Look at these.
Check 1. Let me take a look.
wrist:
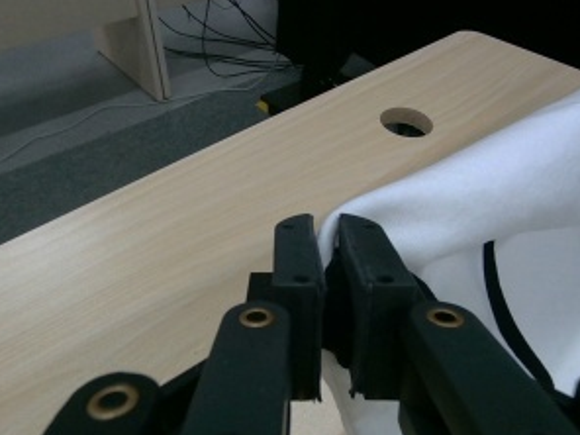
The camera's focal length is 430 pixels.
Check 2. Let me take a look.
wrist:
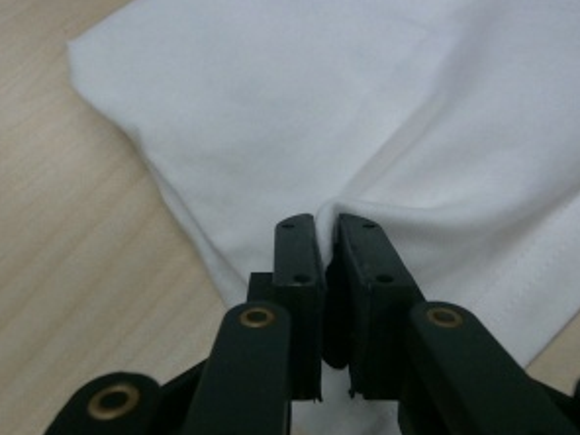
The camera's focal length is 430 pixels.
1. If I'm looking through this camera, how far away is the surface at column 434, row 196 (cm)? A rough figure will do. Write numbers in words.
Twelve centimetres.
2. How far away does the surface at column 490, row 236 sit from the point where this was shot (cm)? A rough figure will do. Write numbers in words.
Eleven centimetres.
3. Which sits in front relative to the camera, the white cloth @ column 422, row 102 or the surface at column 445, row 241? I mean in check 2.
The surface at column 445, row 241.
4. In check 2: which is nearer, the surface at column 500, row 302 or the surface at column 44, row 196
The surface at column 500, row 302.
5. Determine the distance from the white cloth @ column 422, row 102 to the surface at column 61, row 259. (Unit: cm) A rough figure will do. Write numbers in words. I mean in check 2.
Thirteen centimetres.
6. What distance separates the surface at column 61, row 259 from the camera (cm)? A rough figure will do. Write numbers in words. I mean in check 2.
Fourteen centimetres.
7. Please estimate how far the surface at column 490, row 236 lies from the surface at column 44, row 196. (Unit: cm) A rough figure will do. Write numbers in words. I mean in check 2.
Fourteen centimetres.
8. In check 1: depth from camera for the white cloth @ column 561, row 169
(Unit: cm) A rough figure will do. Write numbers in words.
Fifteen centimetres.
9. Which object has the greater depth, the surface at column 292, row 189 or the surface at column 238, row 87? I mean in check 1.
The surface at column 238, row 87.
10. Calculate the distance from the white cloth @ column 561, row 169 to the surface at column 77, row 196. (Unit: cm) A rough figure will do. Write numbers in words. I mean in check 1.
One hundred thirty-five centimetres.
